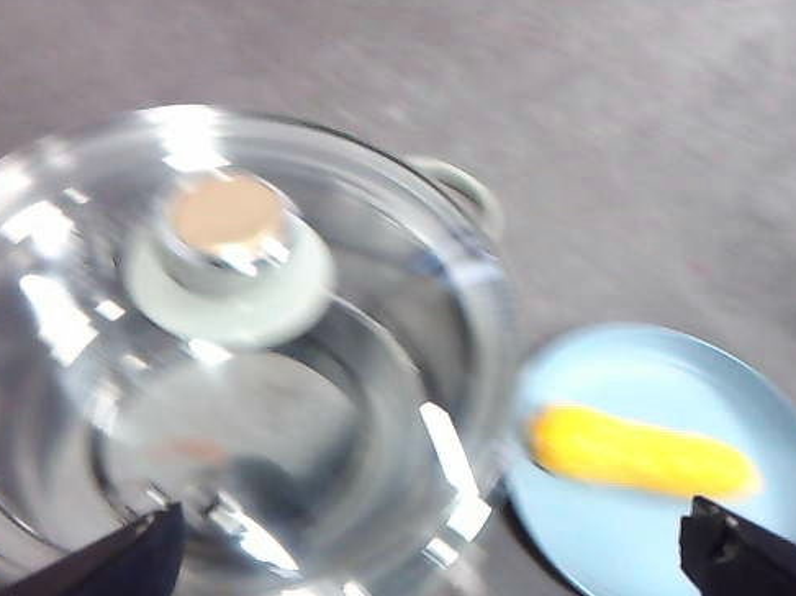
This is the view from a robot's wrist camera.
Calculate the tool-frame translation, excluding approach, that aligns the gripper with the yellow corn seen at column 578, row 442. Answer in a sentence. Move 3.2 inches right and 4.4 inches down.
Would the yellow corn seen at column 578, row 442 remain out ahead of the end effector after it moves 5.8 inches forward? Yes.
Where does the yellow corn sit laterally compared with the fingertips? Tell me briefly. About 3.2 inches right, I think.
